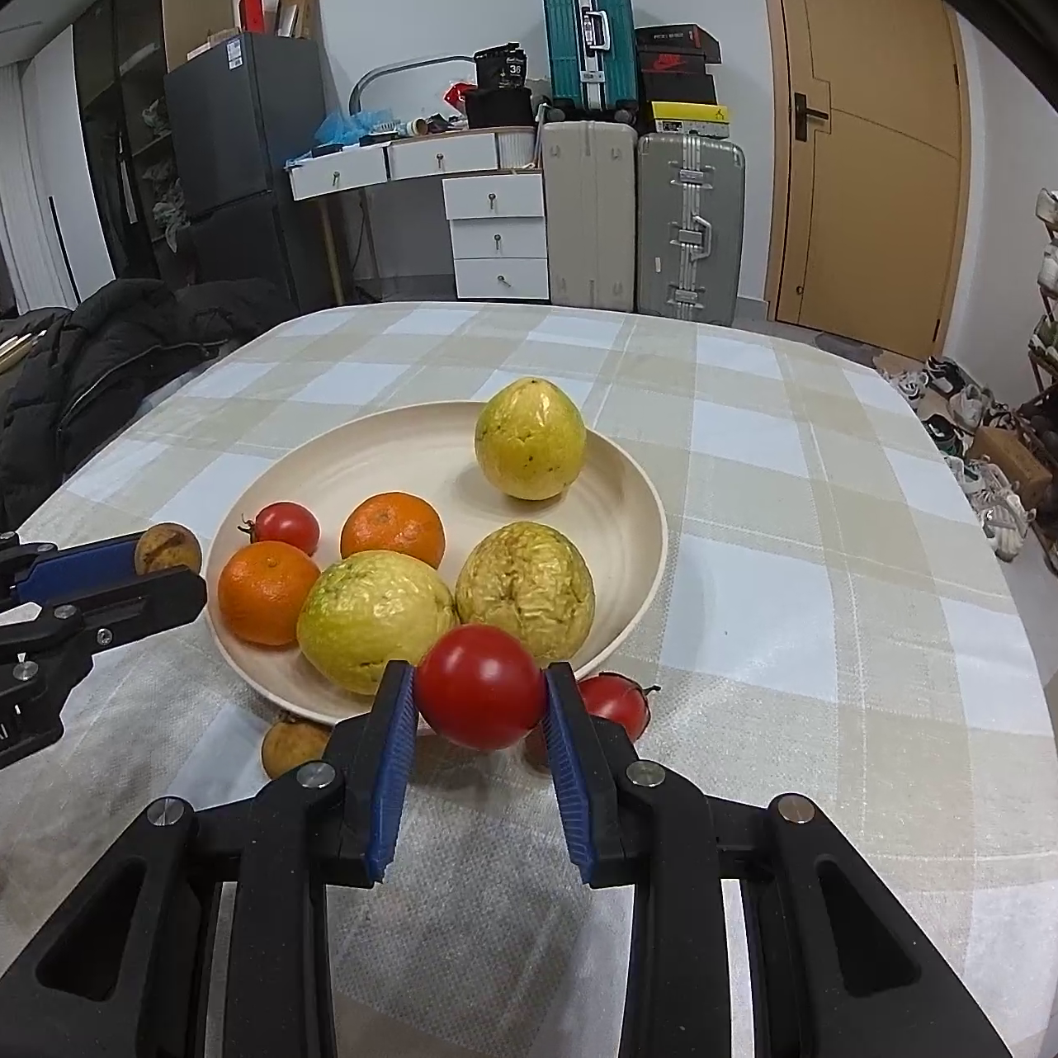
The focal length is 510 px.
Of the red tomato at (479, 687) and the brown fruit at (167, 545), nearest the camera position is the red tomato.
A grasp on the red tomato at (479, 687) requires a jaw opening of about 1.2 inches.
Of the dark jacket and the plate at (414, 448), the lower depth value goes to the plate.
